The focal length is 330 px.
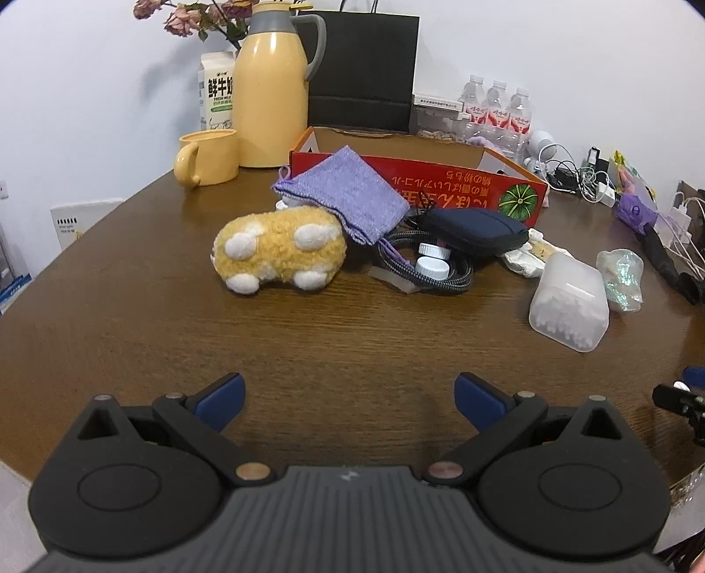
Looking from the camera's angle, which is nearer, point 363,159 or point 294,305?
point 294,305

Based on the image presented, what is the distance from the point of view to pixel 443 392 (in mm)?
183

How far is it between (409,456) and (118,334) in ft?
0.69

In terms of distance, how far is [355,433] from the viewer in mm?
159

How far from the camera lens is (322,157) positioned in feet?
1.12

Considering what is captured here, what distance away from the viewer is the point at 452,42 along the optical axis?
0.58 meters

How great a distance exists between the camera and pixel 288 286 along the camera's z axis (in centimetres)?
25.6

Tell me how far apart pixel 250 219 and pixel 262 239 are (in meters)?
0.02

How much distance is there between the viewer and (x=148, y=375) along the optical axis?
0.17m

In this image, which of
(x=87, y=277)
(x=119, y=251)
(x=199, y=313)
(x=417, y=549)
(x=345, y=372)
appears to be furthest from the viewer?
(x=119, y=251)

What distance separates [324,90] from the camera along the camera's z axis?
23.01 inches

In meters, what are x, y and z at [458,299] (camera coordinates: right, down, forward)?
(0.088, 0.004, 0.257)

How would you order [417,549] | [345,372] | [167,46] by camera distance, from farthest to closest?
1. [167,46]
2. [345,372]
3. [417,549]

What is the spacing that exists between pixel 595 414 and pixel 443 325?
0.16 meters

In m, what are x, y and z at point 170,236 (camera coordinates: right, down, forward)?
(-0.198, -0.064, 0.318)

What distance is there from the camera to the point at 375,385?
7.29 inches

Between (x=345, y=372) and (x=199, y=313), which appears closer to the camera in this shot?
(x=345, y=372)

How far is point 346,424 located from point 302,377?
0.132ft

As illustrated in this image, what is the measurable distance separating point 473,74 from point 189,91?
711 millimetres

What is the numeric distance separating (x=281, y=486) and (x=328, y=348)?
152mm

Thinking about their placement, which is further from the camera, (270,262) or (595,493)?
(270,262)

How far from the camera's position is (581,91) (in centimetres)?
60.2

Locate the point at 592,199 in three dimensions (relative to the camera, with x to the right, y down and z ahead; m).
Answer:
(0.629, -0.249, 0.659)
